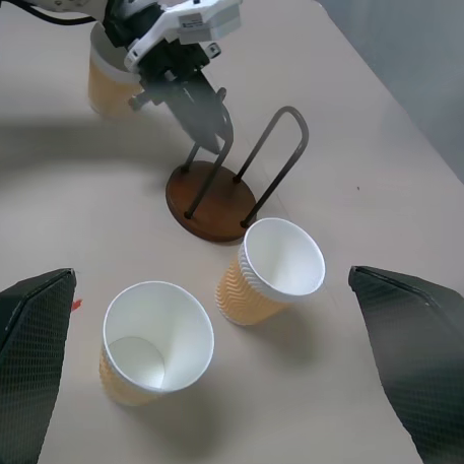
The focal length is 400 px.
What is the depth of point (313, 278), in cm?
33.3
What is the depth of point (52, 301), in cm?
8.6
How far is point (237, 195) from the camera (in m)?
0.458
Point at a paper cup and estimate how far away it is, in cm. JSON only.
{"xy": [158, 337], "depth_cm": 32.3}
